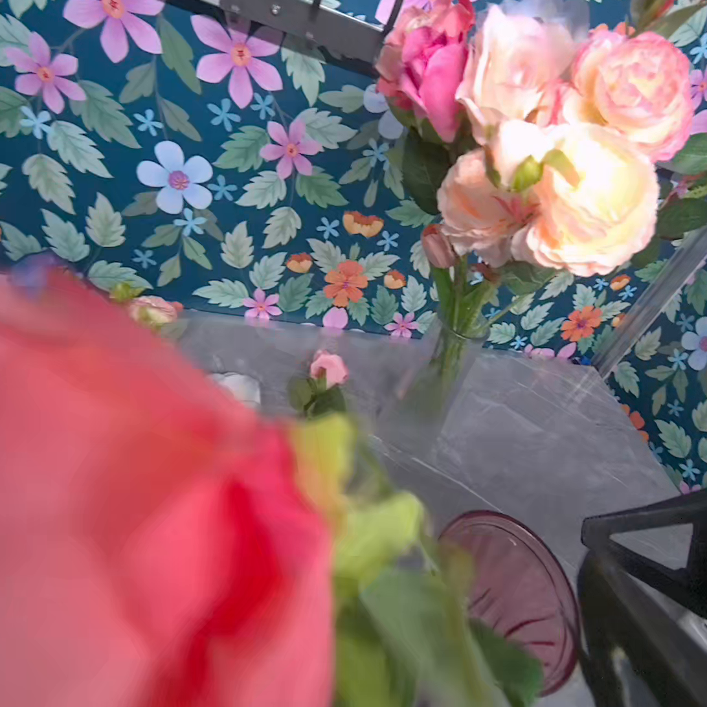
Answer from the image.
Sharing only one half of the picture, right or left, which half would mostly leave out the peach bloom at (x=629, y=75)?
A) left
B) right
A
If I exchange the positions of the vase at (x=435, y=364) and the peach bloom, which way does the peach bloom travel in this photo, left or right?
A) left
B) right
A
Shifting the gripper to the camera's left: is that moving closer to the vase?
A) yes
B) no
B
If a waterline drawn on the image rose steadily from its bottom edge, which of the peach bloom or the vase would it reach first?
A) the vase
B) the peach bloom
A
